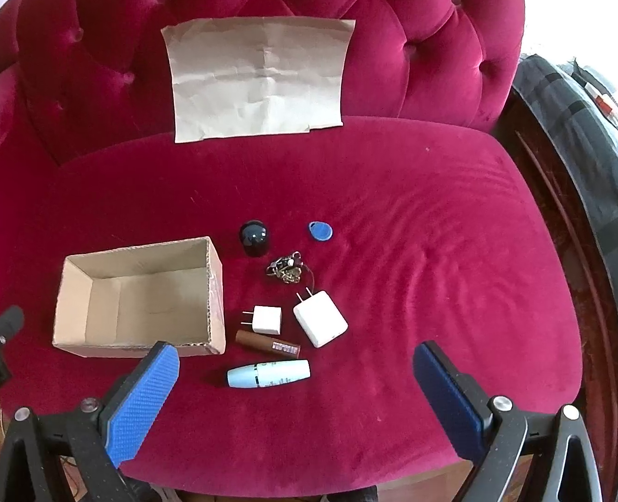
Please give distance of the small white plug @ (267, 320) from the surface at (219, 387).
A) 9.9 centimeters
B) 2.6 centimeters
C) 5.1 centimeters
A
Please give distance of the dark round cap @ (255, 237) from the blue key fob @ (320, 232).
A) 8.8 centimeters
B) 2.4 centimeters
C) 4.6 centimeters
D) 16.7 centimeters
A
Please give distance of the larger white charger @ (321, 318) from the brown tube @ (267, 343).
A) 1.7 centimeters
B) 4.2 centimeters
C) 2.7 centimeters
D) 6.6 centimeters
D
